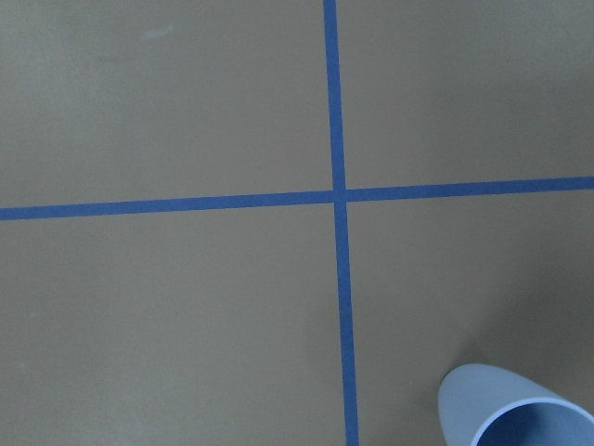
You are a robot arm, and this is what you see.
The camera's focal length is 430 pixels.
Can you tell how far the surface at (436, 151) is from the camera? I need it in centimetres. 33.9 cm
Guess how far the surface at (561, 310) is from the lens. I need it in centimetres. 33.0 cm
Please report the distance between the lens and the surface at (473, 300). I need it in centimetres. 33.4 cm
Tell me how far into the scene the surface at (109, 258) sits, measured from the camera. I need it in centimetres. 35.1 cm
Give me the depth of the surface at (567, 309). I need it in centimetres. 32.9 cm
